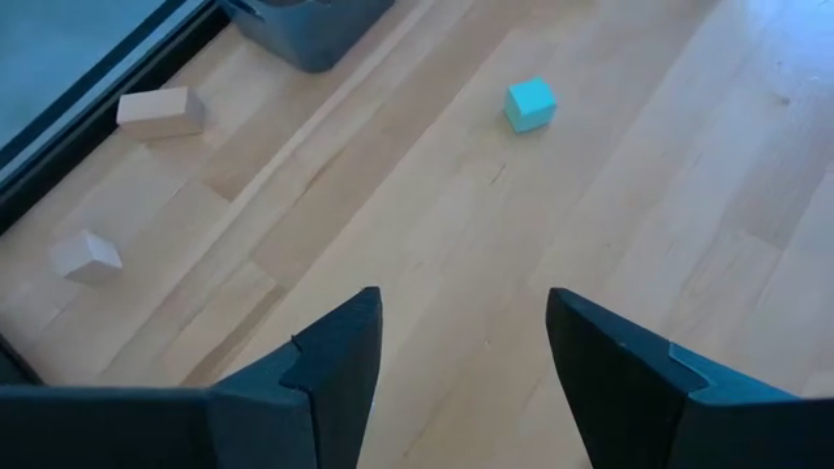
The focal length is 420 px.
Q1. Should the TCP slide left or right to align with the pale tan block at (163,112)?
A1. Left

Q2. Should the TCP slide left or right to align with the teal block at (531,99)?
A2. Right

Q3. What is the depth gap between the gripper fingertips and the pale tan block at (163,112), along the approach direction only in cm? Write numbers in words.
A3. Twenty-eight centimetres

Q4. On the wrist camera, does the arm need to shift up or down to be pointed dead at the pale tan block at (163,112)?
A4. Up

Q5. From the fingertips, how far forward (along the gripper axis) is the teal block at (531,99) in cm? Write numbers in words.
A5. Twenty-six centimetres

